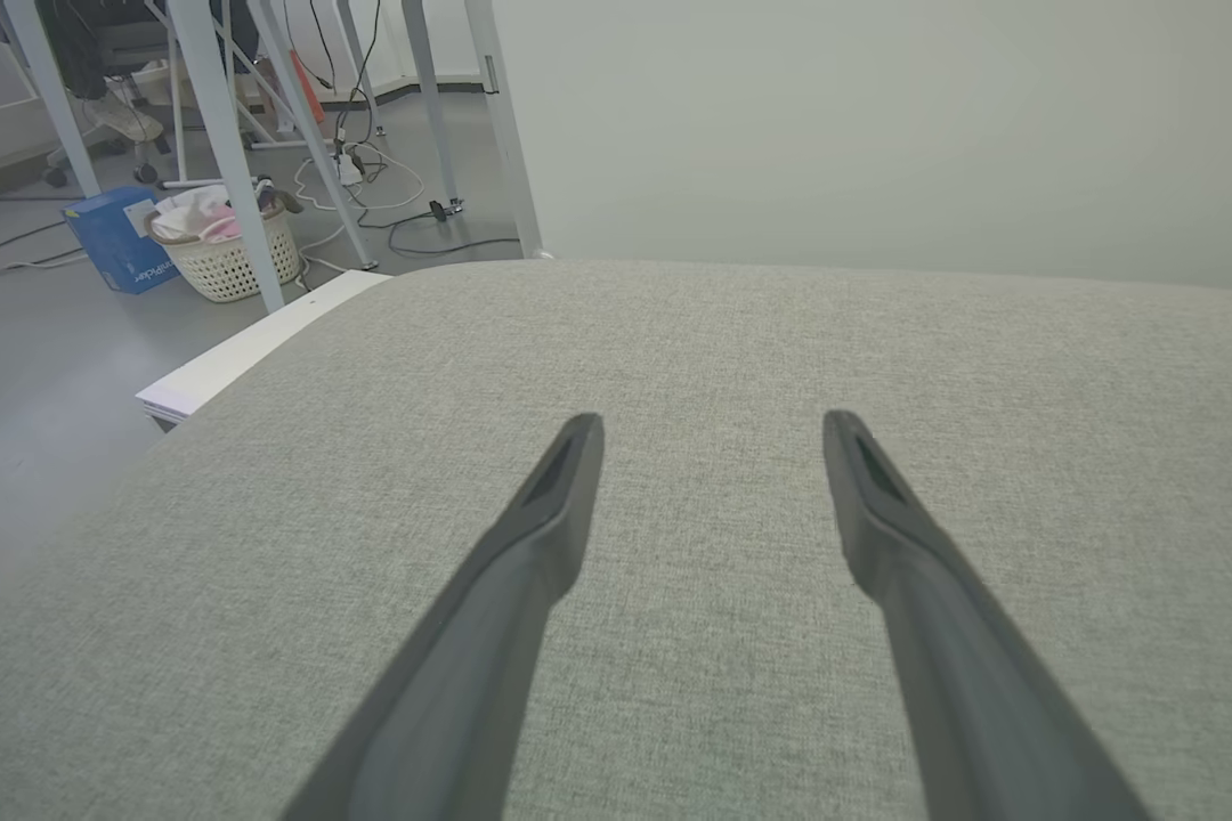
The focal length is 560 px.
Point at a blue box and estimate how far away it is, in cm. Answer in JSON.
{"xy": [104, 218], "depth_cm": 109.7}
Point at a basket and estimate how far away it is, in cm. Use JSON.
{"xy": [216, 269], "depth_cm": 107.9}
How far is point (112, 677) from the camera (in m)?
0.171
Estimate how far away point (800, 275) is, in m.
0.371
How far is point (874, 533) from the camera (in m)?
0.078
